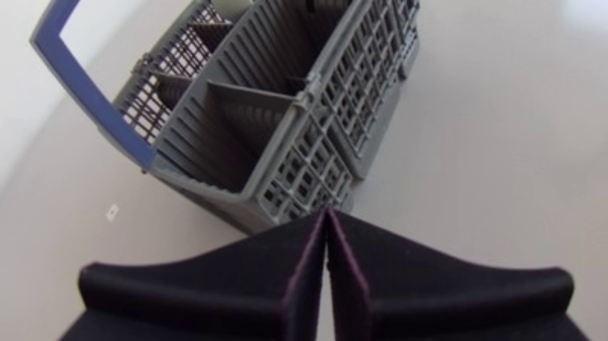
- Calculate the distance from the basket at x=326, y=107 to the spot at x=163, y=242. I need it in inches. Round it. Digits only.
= 8
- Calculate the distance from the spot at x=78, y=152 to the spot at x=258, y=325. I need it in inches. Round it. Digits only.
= 20
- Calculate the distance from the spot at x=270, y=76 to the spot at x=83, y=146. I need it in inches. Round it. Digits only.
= 14
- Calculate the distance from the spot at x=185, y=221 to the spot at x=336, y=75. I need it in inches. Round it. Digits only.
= 8
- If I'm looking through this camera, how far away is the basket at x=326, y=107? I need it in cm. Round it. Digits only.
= 18
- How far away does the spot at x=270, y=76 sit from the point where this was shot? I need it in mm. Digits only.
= 237
